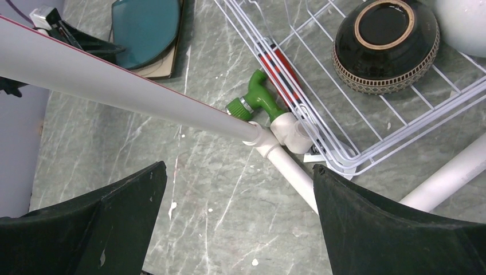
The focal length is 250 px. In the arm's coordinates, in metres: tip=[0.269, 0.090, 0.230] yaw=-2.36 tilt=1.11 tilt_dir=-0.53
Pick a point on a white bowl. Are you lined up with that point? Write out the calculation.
White bowl: pixel (459, 14)
Going straight down, the gripper lands at: (318, 174)
Offset right in the image ≈ 0.156 m
Offset up in the image ≈ 0.147 m
Image right, in the arm's axes = (cos(yaw), sin(yaw)) = (cos(-2.36), sin(-2.36)) = (-0.710, -0.704)
Image up, in the arm's axes = (-sin(yaw), cos(yaw)) = (0.704, -0.710)
Move = offset right · image right + offset up · image up = 0.156 · (-0.710, -0.704) + 0.147 · (0.704, -0.710) = (-0.007, -0.214) m
Goal = tip + move = (0.269, 0.090) + (-0.007, -0.214) = (0.262, -0.124) m
Distance to move = √((-0.007)² + (-0.214)²) = 0.214 m
Lined up (within 0.02 m)? 0.214 ≥ 0.02, so no
